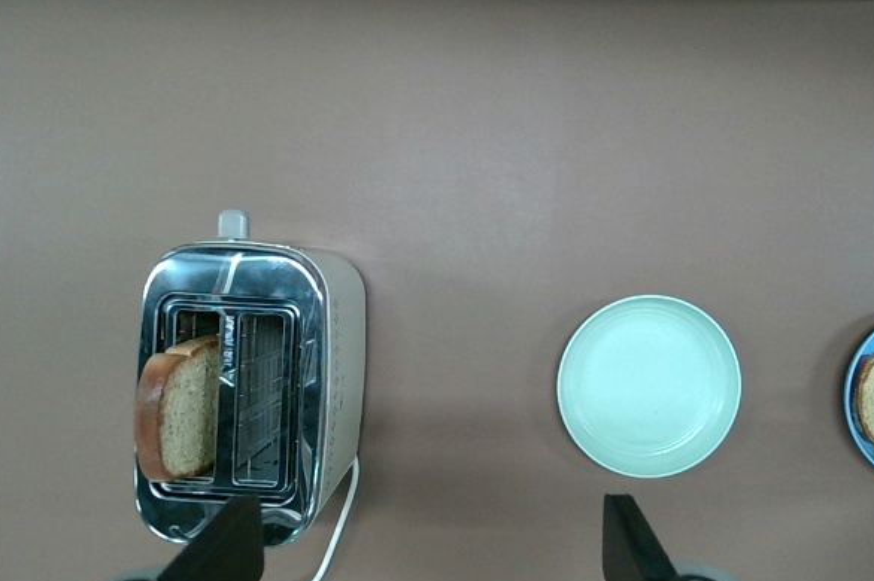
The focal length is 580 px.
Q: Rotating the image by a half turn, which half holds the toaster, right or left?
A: right
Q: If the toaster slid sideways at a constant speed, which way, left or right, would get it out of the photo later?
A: right
